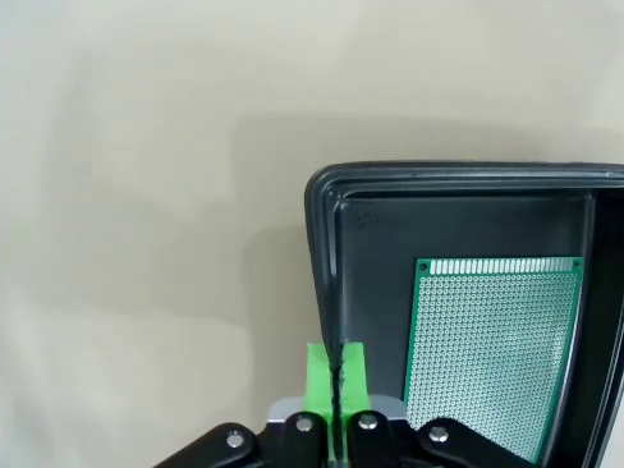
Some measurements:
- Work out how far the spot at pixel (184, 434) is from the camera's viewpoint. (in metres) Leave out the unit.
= 0.200
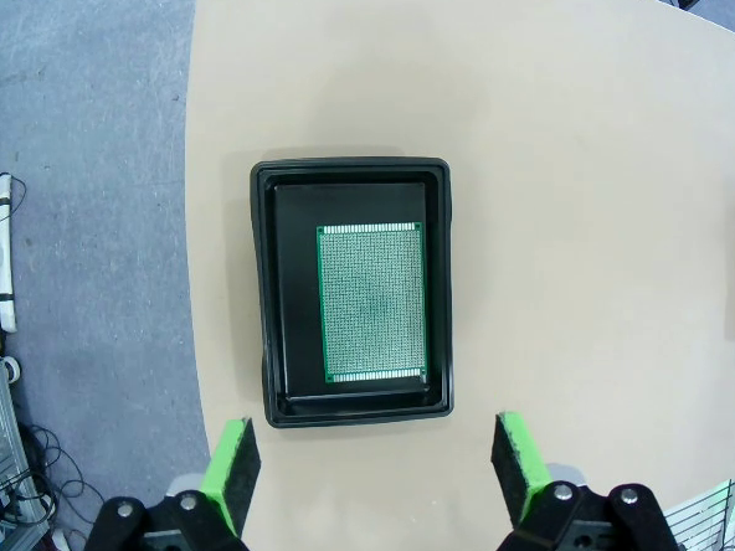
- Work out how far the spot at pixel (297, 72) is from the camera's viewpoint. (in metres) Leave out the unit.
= 0.323
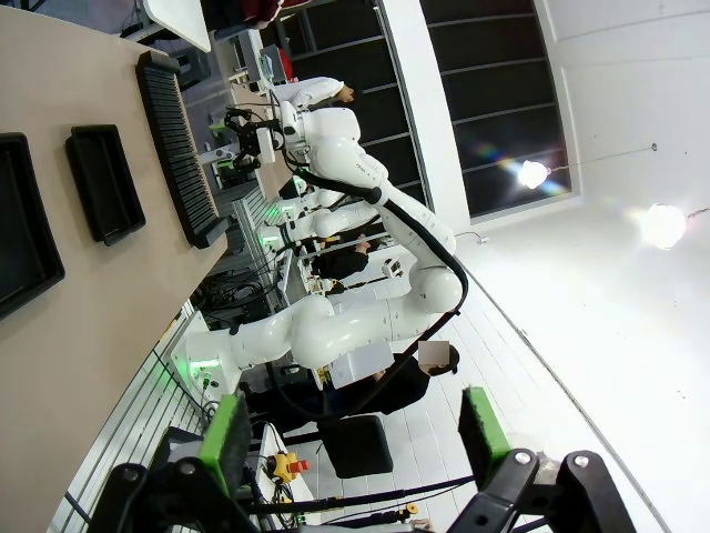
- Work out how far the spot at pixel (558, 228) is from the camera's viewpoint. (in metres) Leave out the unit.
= 4.410
